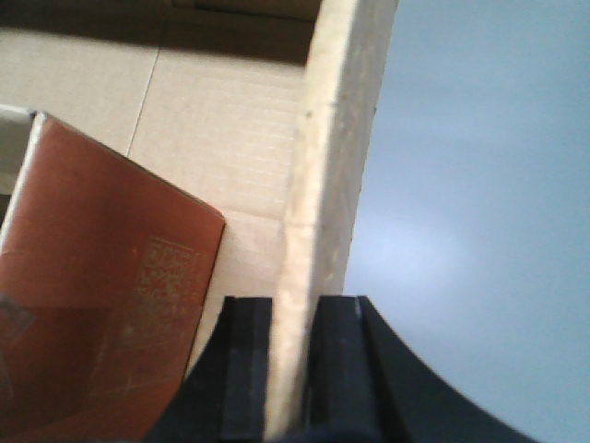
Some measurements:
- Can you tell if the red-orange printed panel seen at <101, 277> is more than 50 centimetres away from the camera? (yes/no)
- No.
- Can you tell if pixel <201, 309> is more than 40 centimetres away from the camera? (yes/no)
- No.
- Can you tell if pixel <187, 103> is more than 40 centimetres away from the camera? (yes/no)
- No.
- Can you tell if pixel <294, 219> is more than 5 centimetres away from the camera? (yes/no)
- Yes.
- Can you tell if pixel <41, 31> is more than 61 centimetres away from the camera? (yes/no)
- No.
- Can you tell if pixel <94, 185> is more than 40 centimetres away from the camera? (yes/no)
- No.
